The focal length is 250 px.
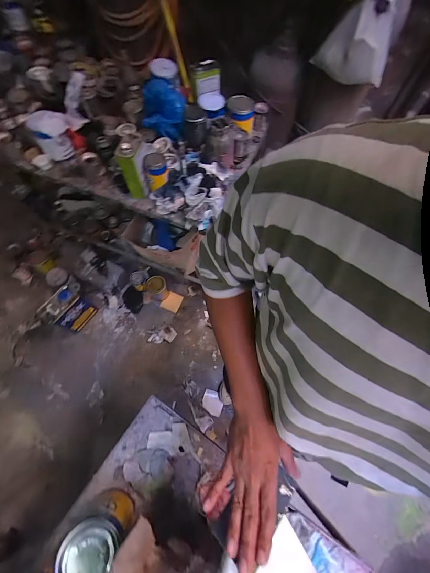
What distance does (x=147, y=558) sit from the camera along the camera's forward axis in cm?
46.9

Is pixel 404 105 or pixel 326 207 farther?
pixel 404 105

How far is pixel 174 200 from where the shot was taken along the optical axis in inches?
32.87

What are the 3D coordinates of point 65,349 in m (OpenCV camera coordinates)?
(-0.762, 0.309, 1.388)

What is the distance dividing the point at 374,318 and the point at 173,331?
1.297 m

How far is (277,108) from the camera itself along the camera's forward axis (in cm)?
99.8

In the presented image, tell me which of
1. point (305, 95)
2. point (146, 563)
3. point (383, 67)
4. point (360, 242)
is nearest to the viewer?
point (360, 242)

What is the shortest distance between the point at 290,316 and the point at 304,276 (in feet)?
0.156

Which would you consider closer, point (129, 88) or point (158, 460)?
point (158, 460)

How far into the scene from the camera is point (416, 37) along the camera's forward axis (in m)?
0.971

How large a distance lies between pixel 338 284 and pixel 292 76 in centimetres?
123.3

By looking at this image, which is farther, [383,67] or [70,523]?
[383,67]

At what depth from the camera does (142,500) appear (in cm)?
62.3

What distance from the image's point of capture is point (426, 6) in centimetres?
89.0

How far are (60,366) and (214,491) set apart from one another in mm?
1257

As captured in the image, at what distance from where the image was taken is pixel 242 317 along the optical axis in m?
0.476

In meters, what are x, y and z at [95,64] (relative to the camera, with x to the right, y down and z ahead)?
(-0.454, -0.858, 0.922)

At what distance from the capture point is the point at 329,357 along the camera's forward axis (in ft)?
0.744

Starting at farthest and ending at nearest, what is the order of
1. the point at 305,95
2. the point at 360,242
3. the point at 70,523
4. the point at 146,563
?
the point at 305,95 → the point at 70,523 → the point at 146,563 → the point at 360,242

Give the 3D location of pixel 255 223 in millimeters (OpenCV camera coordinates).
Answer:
(38, -60, 228)

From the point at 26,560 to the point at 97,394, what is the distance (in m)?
0.515

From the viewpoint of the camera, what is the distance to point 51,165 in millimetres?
917

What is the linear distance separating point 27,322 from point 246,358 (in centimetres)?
137.1
